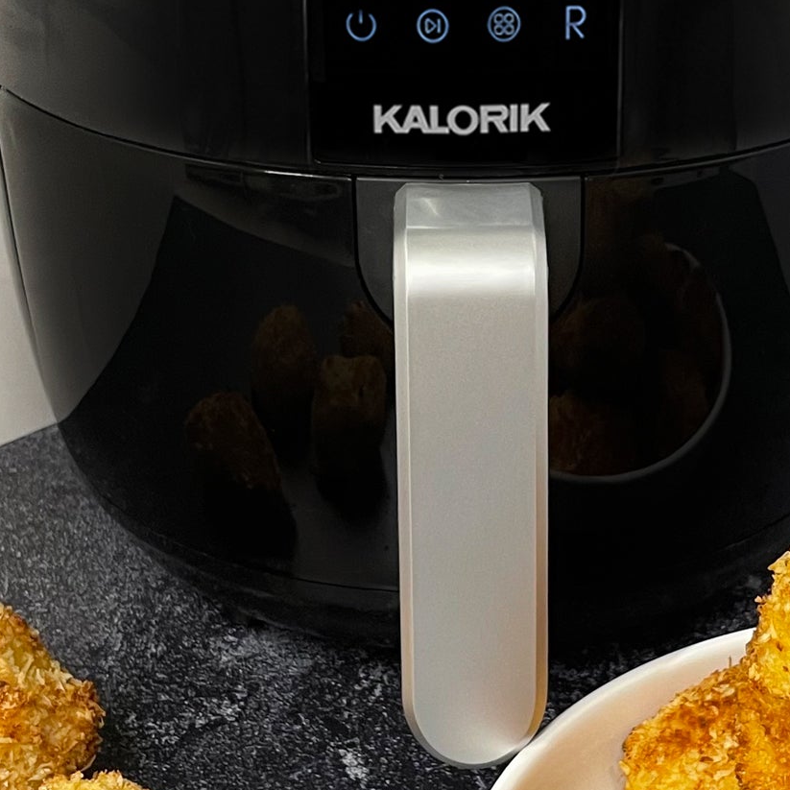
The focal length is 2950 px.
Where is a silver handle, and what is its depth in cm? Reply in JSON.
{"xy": [473, 463], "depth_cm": 70.1}
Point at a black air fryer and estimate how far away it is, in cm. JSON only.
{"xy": [457, 3], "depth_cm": 69.7}
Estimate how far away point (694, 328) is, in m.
0.75
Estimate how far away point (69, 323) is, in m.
0.79
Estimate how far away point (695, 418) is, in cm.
76.7
